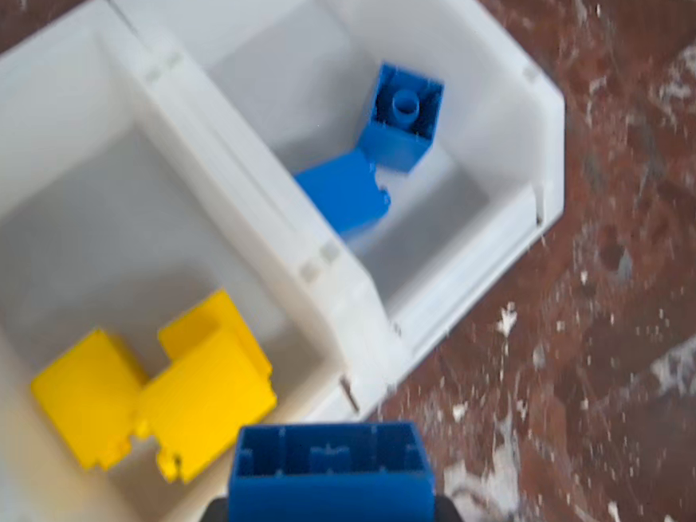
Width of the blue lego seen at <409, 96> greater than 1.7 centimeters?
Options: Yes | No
Yes

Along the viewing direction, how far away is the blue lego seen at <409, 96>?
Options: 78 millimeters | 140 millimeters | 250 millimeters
250 millimeters

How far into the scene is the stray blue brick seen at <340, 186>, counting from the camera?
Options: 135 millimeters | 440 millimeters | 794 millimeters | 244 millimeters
244 millimeters

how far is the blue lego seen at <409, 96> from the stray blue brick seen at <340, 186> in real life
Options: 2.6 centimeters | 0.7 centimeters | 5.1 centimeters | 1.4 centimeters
5.1 centimeters

